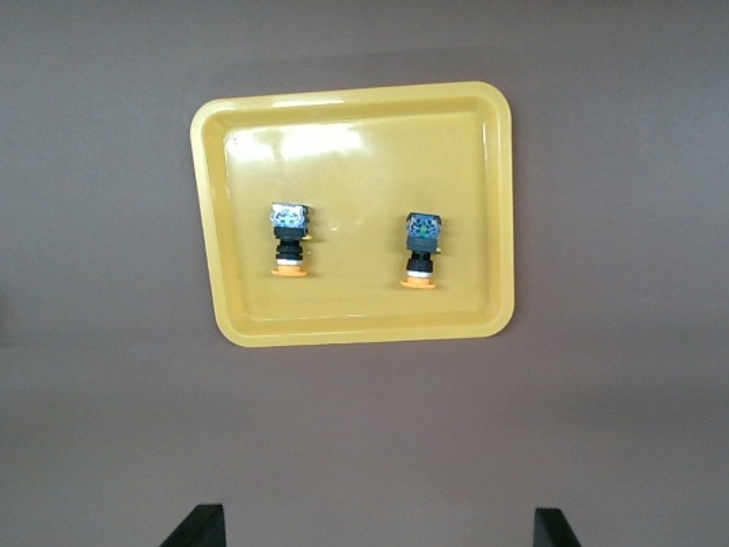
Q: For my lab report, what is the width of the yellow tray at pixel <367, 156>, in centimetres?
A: 33.5 cm
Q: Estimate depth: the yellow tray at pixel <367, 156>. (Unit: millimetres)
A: 573 mm
